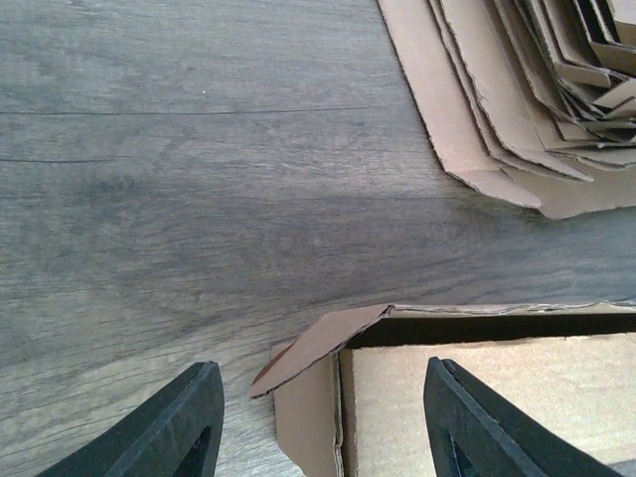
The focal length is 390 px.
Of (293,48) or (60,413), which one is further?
(293,48)

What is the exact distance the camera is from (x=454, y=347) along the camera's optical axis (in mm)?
133

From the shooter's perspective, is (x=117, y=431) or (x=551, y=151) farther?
(x=551, y=151)

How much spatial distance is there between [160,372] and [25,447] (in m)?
0.061

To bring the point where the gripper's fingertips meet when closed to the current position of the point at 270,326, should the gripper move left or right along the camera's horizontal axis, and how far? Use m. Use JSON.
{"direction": "left", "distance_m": 0.030}

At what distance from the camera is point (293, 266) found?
23.7 cm

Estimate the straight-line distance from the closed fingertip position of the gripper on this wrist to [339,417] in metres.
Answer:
0.034

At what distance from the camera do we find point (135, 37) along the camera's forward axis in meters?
0.259

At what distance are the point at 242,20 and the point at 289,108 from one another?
3.28 inches

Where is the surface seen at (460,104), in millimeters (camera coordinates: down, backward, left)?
(-115, -324, -116)

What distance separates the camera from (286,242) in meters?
0.241

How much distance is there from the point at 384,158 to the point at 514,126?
0.125m

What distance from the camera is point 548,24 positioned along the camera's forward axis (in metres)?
0.334

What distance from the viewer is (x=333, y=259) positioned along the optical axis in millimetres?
246

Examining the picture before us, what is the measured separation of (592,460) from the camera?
0.052 metres

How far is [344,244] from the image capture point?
252 millimetres

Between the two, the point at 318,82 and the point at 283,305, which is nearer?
the point at 283,305

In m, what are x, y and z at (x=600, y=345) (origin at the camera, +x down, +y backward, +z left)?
(0.041, -0.154, -0.111)

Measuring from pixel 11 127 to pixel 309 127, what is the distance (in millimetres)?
176

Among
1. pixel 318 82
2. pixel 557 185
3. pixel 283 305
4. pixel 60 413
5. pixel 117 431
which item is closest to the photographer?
pixel 117 431

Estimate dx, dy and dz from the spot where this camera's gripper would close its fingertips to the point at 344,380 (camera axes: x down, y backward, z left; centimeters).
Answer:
(0.9, -2.8, -0.6)

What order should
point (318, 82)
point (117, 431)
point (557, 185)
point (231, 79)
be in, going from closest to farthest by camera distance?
1. point (117, 431)
2. point (231, 79)
3. point (318, 82)
4. point (557, 185)

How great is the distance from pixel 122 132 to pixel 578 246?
348mm

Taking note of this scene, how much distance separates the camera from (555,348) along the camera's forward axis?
0.480 ft

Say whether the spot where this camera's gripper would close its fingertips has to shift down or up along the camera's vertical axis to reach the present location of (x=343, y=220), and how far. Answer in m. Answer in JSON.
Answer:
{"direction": "up", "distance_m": 0.049}

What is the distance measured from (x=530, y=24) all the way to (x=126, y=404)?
433 mm

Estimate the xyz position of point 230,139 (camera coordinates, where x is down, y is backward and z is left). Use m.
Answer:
(-0.067, -0.254, 0.060)
